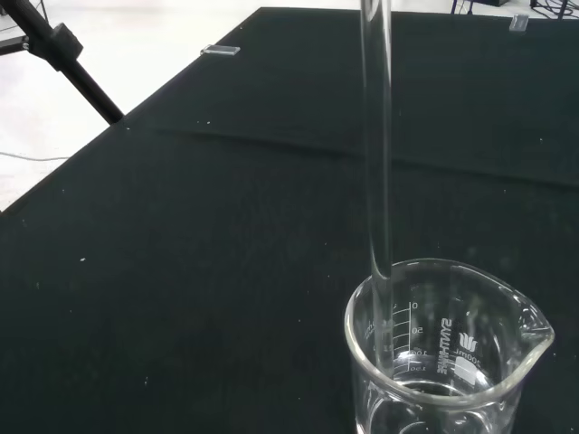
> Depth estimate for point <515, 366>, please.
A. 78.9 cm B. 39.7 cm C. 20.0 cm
C
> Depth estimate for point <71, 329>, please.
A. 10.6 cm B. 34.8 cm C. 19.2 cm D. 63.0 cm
B
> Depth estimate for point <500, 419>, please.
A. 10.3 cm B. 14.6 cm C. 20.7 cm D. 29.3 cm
C
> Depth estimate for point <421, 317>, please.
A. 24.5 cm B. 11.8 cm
A
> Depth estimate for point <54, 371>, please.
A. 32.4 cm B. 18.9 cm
A
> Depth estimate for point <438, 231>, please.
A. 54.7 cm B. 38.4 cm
B
